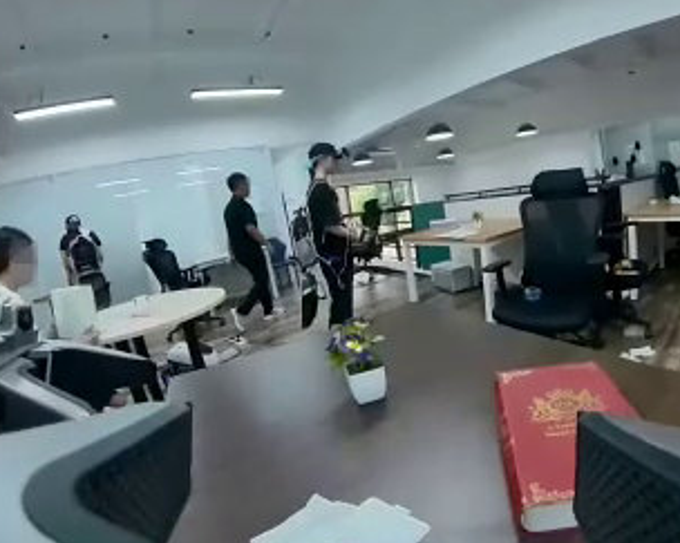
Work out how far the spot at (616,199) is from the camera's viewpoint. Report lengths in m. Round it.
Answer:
2.0 m.
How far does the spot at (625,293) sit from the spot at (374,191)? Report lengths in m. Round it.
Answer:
4.5 m.
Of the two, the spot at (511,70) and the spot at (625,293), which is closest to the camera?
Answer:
The spot at (625,293).
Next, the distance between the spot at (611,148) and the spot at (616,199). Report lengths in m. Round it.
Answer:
2.9 m.
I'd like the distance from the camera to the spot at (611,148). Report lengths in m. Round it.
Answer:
3.8 m.
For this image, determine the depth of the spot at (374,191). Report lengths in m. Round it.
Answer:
6.0 m.
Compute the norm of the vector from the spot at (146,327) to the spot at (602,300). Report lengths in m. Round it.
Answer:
2.3 m.
